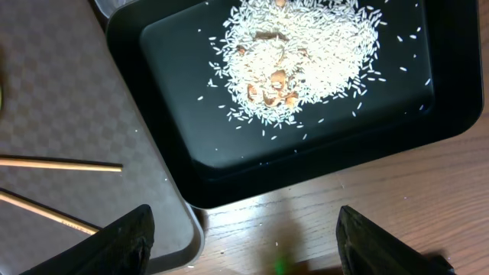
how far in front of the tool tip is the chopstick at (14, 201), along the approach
156 mm
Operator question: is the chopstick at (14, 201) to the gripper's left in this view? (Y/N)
Y
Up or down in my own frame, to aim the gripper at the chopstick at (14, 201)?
down
